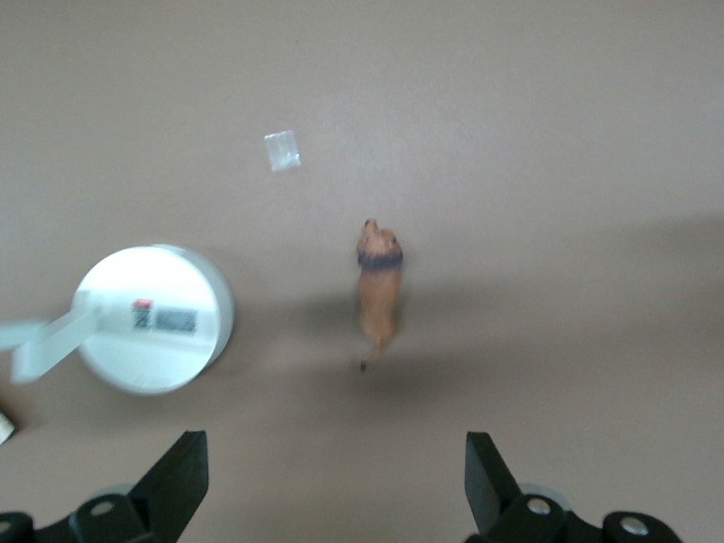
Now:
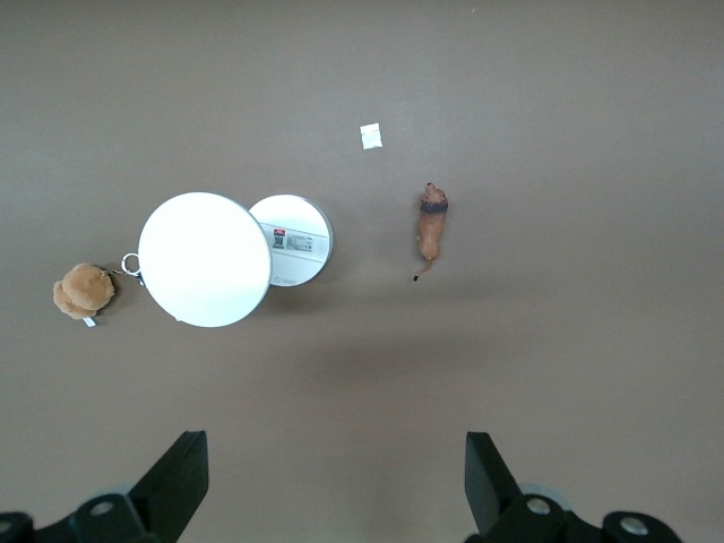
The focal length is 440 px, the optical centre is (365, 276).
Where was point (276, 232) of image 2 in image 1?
[137, 306]
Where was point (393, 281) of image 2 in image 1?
[328, 369]
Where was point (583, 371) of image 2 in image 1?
[625, 493]
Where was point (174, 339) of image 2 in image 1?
out of view
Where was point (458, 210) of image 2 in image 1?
[423, 260]
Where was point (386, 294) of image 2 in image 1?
[319, 390]
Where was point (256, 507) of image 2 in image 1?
out of view
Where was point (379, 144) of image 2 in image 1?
[296, 162]
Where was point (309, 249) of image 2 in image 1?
[192, 328]
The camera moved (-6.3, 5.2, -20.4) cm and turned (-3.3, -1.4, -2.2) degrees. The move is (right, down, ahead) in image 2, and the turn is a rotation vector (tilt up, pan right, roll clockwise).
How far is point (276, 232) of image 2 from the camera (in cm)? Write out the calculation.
Same point in image 1: (137, 306)
Lens distortion: small
With the camera's turn undone = (137, 306) rotated by (3.3, 1.4, 2.2) degrees = (150, 272)
Shift in x = 150 - 276 = -126 px
Pixels from centre = 150 - 365 = -215 px
Depth = (focal length · move right - pixels from centre · move ahead) / shift = (440 · (-6.3) - (-215) · (-20.4)) / (-126) = (-2772 - 4386) / (-126) = -7158 / (-126) = 56.8 cm
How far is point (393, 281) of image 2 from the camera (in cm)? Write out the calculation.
Same point in image 1: (328, 369)
Lens distortion: small
With the camera's turn undone = (328, 369) rotated by (3.3, 1.4, 2.2) degrees = (336, 341)
Shift in y = 341 - 281 = 60 px
Pixels from centre = 341 - 276 = 65 px
Depth = (focal length · move down - pixels from centre · move ahead) / shift = (440 · 5.2 - 65 · (-20.4)) / 60 = (2288 - (-1326)) / 60 = 3614 / 60 = 60.2 cm
